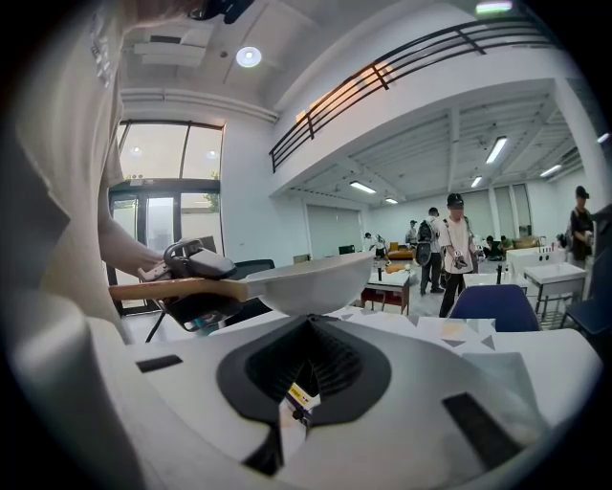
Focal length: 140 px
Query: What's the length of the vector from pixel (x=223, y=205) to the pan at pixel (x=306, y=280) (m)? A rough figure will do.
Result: 3.5 m
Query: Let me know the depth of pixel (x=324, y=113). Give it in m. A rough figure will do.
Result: 2.3 m
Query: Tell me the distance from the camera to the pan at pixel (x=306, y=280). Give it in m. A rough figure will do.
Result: 0.2 m
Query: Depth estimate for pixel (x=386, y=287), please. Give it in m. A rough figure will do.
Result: 1.6 m
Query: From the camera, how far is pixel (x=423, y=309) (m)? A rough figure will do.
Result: 2.0 m
